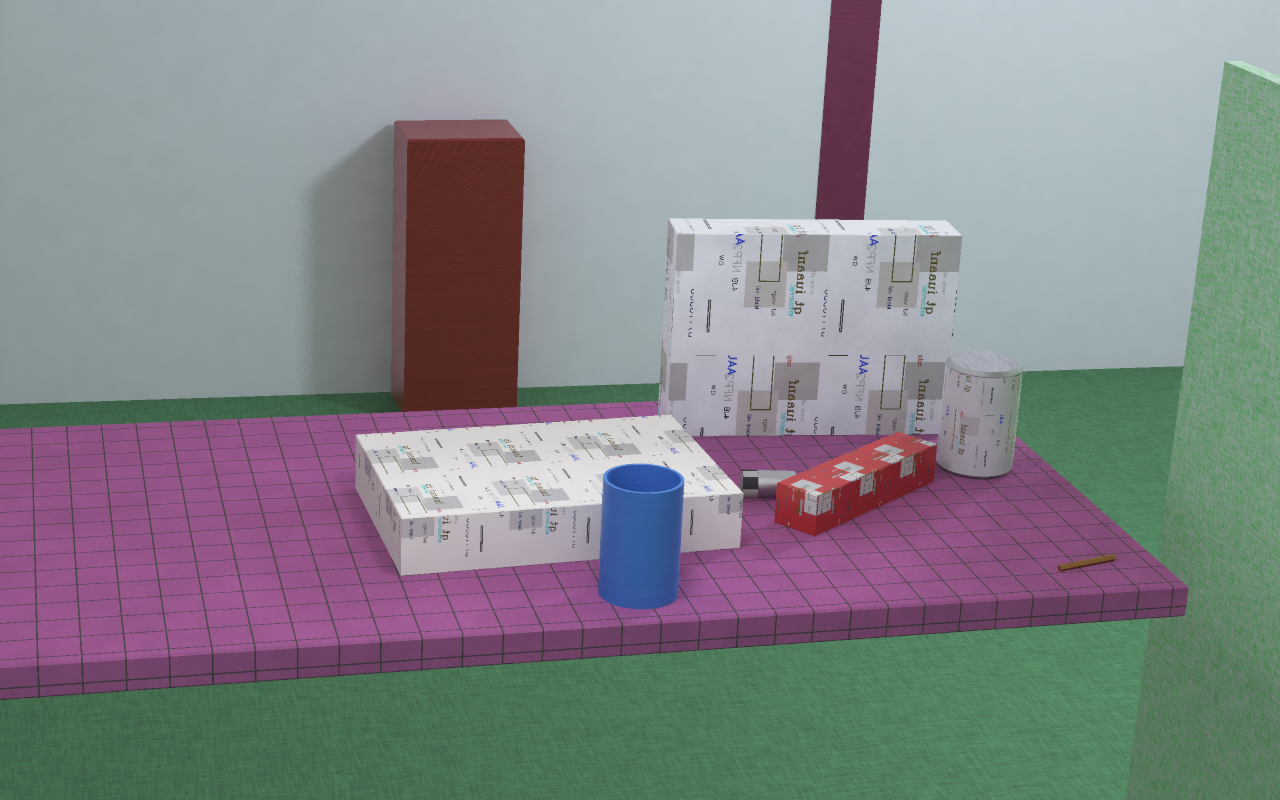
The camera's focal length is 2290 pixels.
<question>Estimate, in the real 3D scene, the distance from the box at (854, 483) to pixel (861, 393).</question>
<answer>23 cm</answer>
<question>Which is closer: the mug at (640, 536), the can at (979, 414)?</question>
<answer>the mug</answer>
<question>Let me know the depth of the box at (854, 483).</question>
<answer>209 cm</answer>
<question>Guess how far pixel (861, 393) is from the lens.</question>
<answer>230 cm</answer>
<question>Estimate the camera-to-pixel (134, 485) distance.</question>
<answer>210 cm</answer>
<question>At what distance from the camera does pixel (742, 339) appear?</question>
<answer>226 cm</answer>
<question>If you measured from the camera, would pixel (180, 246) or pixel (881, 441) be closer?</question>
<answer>pixel (881, 441)</answer>
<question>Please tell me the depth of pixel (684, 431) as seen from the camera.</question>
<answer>215 cm</answer>
